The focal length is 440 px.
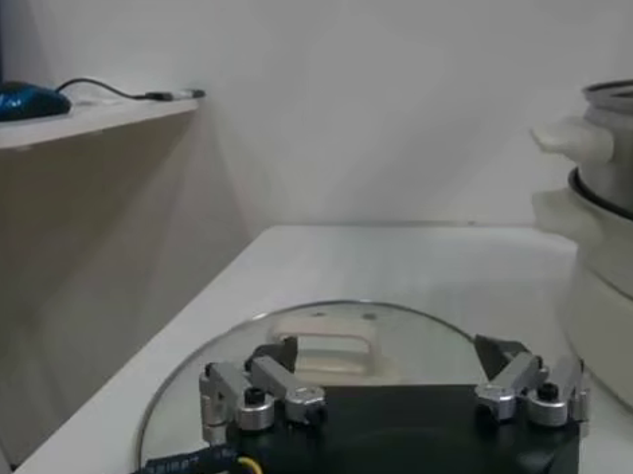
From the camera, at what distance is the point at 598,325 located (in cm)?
31.1

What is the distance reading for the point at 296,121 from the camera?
2.253 feet

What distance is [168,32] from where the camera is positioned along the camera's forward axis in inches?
27.28

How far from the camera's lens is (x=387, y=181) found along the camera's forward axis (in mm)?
682

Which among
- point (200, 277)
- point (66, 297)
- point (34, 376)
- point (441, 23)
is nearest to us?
point (441, 23)

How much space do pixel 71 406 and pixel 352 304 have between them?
2.936ft

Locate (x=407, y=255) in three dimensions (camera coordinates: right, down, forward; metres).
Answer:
(0.124, 0.025, 0.588)

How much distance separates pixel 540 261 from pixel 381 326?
0.817 feet

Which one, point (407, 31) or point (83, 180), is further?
point (83, 180)

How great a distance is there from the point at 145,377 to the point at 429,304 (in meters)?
0.286

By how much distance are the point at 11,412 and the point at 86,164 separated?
712 mm

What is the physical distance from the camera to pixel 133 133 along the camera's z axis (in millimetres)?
765

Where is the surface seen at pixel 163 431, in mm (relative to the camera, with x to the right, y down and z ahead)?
(-114, 146, 342)

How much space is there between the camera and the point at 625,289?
0.923 ft

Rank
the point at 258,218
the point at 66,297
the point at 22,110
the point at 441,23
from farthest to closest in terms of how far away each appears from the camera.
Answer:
the point at 66,297, the point at 258,218, the point at 441,23, the point at 22,110

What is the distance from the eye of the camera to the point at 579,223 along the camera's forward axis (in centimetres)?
30.1

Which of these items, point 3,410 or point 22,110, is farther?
point 3,410

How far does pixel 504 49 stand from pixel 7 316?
1084 mm

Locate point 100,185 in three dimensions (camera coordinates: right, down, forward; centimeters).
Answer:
(-37.8, -9.0, 82.0)

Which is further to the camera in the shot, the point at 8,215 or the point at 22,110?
the point at 8,215

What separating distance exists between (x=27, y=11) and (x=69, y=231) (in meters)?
0.368

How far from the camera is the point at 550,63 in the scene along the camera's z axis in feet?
1.826

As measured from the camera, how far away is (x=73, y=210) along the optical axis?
0.854 meters
